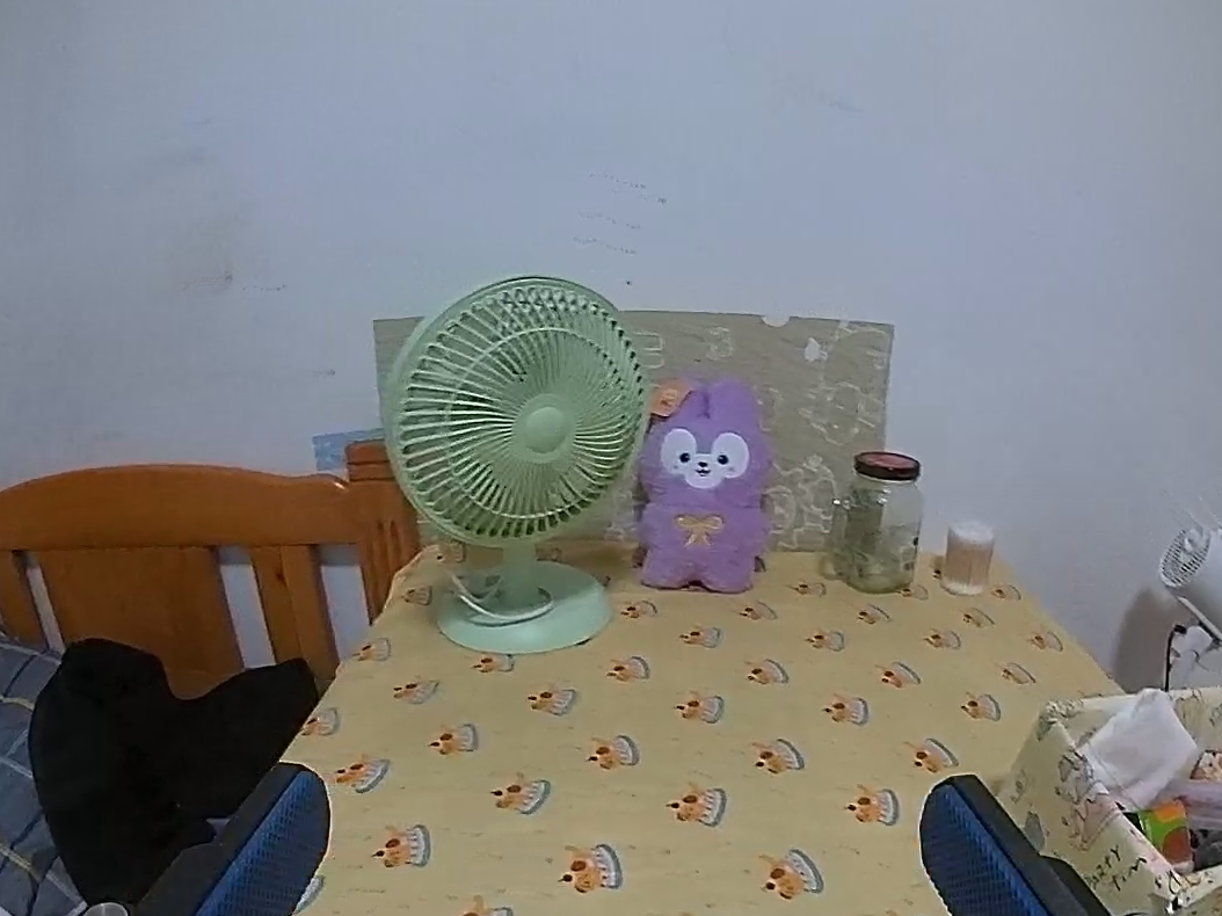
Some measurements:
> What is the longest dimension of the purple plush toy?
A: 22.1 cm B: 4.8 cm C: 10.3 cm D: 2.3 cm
A
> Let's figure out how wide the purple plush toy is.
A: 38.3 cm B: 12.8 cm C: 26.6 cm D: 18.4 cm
B
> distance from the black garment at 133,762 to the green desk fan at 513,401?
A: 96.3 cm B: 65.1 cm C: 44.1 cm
B
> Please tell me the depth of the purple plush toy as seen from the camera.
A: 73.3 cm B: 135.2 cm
A
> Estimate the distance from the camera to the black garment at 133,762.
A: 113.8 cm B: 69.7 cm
B
